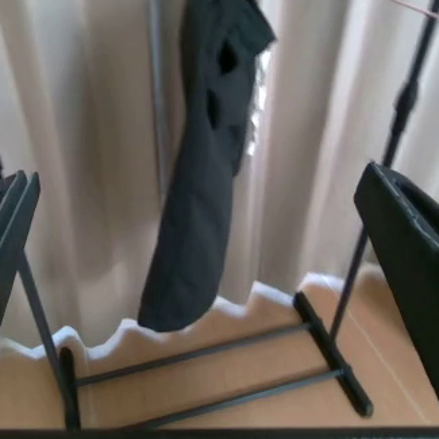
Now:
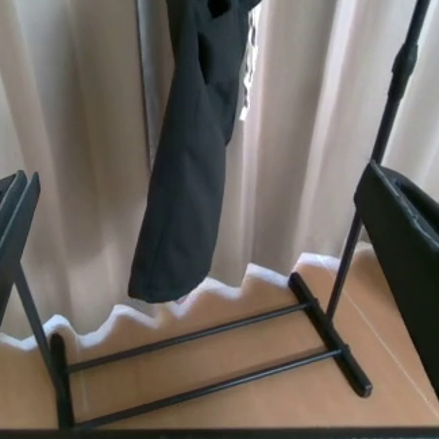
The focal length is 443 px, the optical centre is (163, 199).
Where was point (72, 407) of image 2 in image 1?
[79, 421]
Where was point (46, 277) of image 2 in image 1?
[57, 290]
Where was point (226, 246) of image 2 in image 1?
[233, 264]
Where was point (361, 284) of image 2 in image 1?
[365, 306]
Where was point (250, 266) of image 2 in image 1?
[256, 284]
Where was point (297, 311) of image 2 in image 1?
[301, 330]
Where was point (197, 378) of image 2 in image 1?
[202, 395]
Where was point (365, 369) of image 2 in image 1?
[366, 389]
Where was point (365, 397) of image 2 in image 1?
[366, 417]
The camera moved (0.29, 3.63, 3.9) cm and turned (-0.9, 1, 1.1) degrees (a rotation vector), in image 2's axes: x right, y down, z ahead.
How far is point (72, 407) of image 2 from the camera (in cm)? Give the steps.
Same point in image 1: (79, 421)
Lens distortion: small
Without the rotation = (79, 421) rotated by (0.9, -1, -1.1) degrees = (76, 415)
Parallax in y = 415 − 407 = 8 px, too small to triangulate
Depth by eye ≈ 113.5 cm
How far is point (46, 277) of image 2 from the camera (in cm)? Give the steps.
Same point in image 1: (57, 290)
Lens distortion: small
Without the rotation = (57, 290) rotated by (0.9, -1, -1.1) degrees = (51, 285)
Parallax in y = 285 − 277 = 8 px, too small to triangulate
Depth by eye ≈ 119.2 cm
